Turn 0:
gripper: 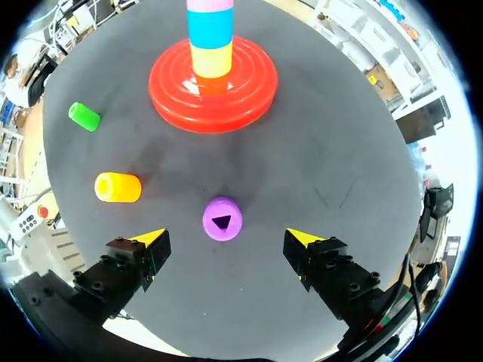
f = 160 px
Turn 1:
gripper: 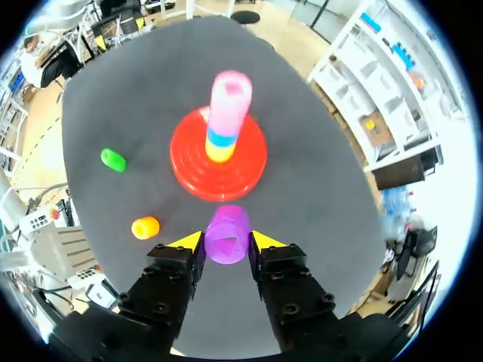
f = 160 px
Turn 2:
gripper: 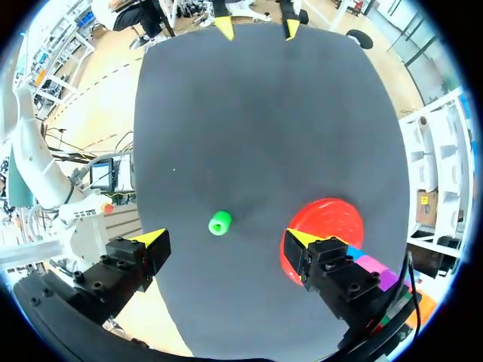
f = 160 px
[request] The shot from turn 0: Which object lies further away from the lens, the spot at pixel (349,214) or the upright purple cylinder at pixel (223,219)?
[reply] The farther one is the spot at pixel (349,214).
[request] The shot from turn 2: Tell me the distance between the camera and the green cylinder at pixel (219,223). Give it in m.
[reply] About 0.199 m.
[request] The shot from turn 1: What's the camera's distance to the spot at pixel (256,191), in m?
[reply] About 0.282 m.
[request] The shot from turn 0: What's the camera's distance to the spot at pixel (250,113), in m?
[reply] That's 0.163 m.
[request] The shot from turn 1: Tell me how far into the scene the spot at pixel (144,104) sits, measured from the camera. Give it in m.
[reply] It's 0.284 m away.
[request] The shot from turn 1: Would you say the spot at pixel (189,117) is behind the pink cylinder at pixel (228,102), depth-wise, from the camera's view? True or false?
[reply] True
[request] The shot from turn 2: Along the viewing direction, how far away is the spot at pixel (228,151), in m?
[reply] 0.259 m, roughly.
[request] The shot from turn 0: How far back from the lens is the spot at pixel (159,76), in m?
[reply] Roughly 0.158 m.
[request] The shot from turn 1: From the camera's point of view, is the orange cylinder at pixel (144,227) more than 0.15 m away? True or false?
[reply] True
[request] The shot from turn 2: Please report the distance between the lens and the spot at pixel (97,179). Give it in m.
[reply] Maybe 0.692 m.
